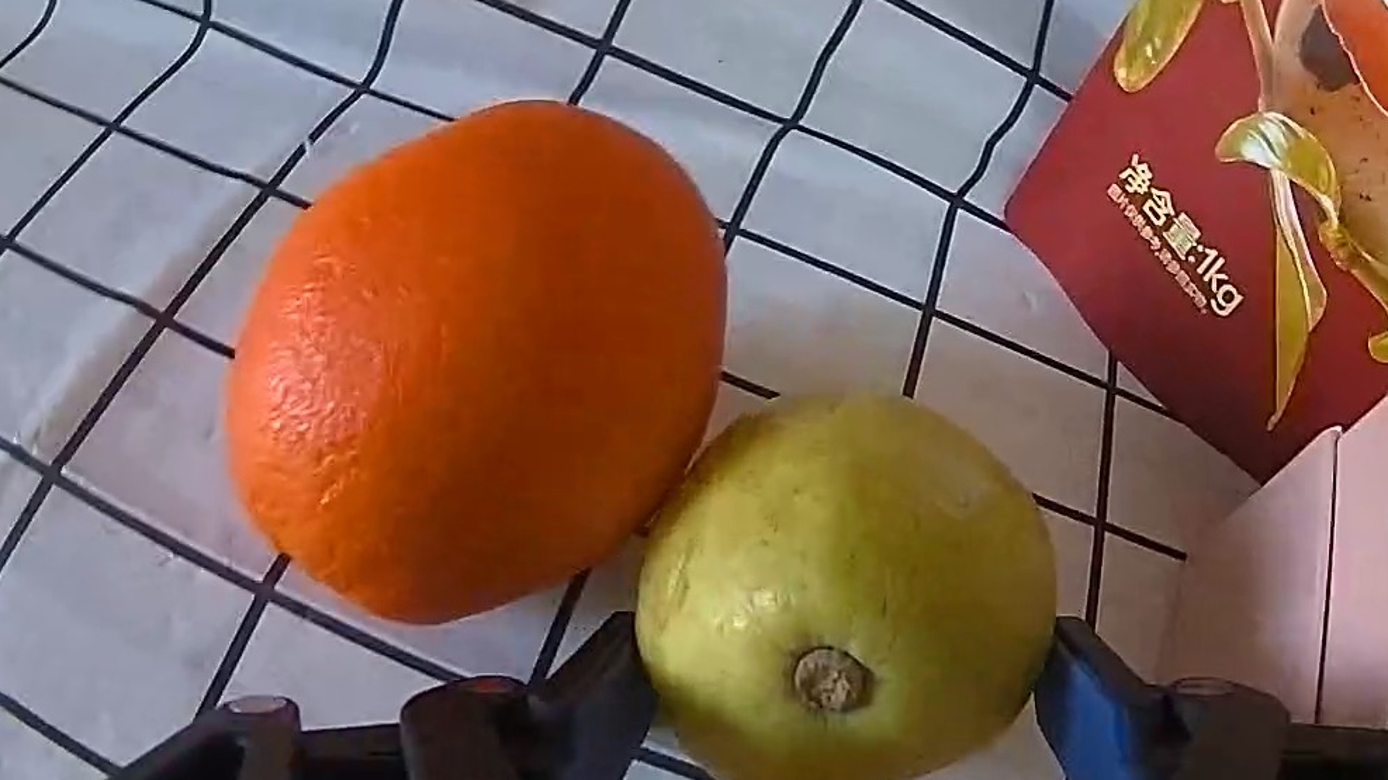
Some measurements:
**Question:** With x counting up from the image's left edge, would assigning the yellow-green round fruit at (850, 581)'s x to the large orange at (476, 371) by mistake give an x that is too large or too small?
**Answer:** Too large

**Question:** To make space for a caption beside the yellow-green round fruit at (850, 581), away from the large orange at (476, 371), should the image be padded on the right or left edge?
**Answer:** Right

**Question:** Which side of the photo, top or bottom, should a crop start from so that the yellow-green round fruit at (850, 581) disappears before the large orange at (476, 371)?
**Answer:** Bottom

